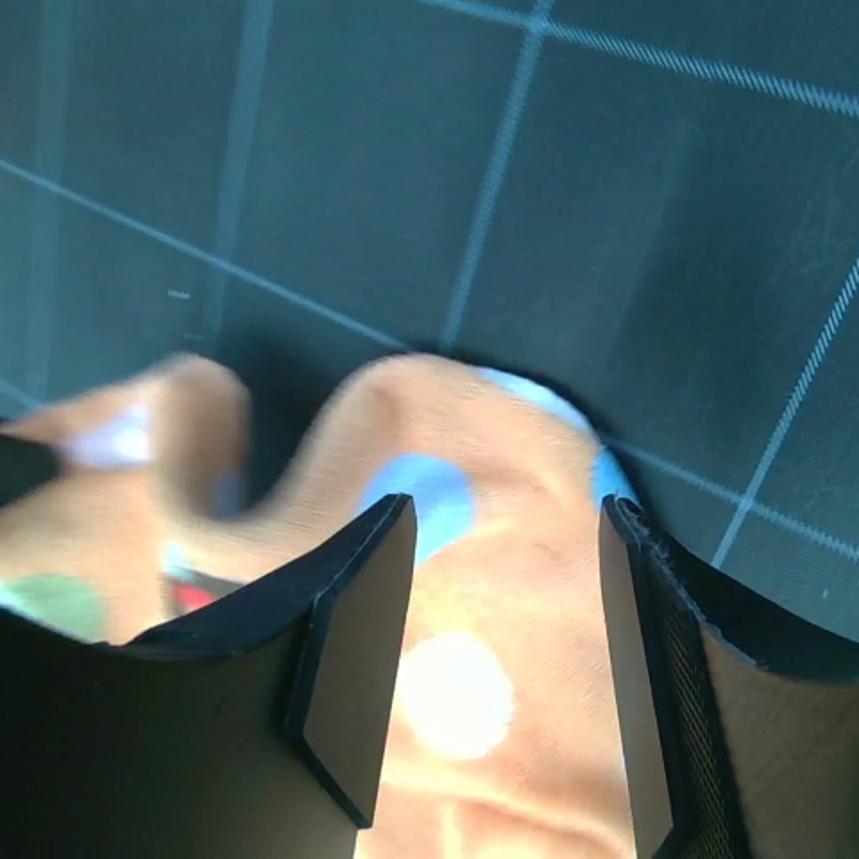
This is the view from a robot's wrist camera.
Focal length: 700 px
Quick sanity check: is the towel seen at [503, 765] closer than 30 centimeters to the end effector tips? Yes
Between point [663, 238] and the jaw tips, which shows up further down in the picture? The jaw tips
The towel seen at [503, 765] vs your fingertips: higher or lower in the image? Lower
